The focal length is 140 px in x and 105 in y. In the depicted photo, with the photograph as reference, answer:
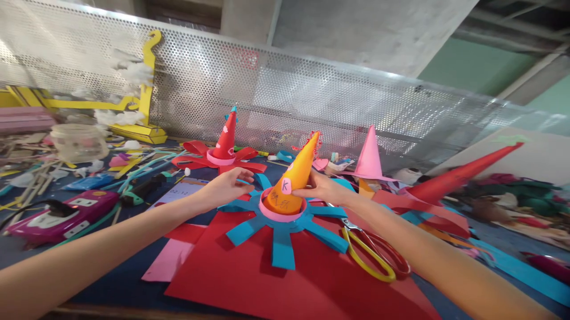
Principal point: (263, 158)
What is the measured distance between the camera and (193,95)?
1.36 metres

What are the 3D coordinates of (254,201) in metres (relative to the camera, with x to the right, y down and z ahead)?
(-0.023, 0.144, 0.353)

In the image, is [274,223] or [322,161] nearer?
[274,223]

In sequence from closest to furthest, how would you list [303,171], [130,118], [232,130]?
[303,171], [232,130], [130,118]

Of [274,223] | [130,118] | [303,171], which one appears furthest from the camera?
[130,118]

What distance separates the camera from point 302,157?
0.27 metres

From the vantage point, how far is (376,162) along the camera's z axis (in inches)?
21.26

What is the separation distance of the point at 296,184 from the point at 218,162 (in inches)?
12.50

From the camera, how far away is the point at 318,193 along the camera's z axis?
26.1 cm

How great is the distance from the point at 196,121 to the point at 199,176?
1383 millimetres

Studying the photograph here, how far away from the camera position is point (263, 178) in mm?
443

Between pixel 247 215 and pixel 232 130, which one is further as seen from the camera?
pixel 232 130

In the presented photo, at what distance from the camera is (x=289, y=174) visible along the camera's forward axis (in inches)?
11.28

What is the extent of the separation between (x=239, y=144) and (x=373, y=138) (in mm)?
557

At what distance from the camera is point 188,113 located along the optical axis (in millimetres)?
1470

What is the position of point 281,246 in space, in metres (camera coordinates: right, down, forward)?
(0.031, 0.199, 0.240)

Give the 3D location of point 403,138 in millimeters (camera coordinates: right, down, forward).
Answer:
(616, -122, 618)

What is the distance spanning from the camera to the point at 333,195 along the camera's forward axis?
0.844ft

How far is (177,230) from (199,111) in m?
1.54

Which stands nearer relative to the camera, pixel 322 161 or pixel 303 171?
pixel 303 171

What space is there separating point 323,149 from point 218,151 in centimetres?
50.2

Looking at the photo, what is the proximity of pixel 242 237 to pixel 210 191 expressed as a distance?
131 mm

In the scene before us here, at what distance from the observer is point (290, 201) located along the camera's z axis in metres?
0.31
